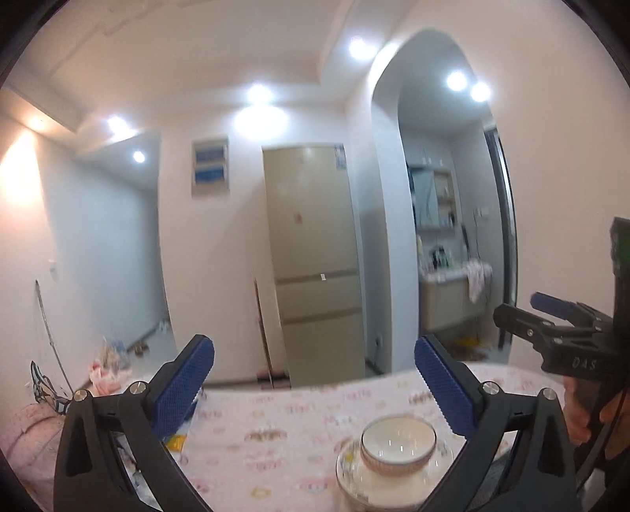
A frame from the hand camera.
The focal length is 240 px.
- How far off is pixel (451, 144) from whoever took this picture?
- Roughly 2.13 m
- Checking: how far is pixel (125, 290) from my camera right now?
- Roughly 2.52 m
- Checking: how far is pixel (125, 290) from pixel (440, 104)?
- Roughly 4.21 m
